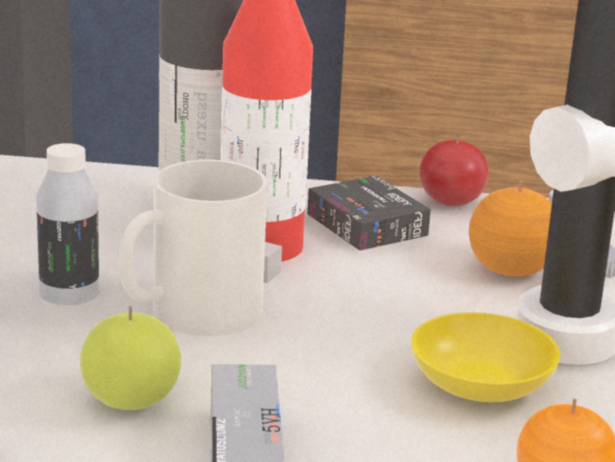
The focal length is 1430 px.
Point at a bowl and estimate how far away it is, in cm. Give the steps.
Pixel: (484, 356)
Edges: (414, 356), (560, 356)
Apparent span = 560 - 414 = 146 px
Real span ≈ 10.8 cm
Distance from the camera = focal length · real span / apparent span = 1430 · 10.8 / 146 = 105.8 cm
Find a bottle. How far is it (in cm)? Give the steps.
Pixel: (68, 229)
Edges: (66, 143), (69, 305)
Apparent span = √((69 - 66)² + (305 - 143)²) = 162 px
Real span ≈ 13.1 cm
Distance from the camera = focal length · real span / apparent span = 1430 · 13.1 / 162 = 115.6 cm
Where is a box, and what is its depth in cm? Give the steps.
Pixel: (368, 212)
Edges: (318, 222), (420, 203)
Apparent span = √((420 - 318)² + (222 - 203)²) = 104 px
Real span ≈ 9.6 cm
Distance from the camera = focal length · real span / apparent span = 1430 · 9.6 / 104 = 132.0 cm
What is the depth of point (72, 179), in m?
1.13
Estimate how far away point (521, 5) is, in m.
3.02
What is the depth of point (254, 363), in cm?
108.7
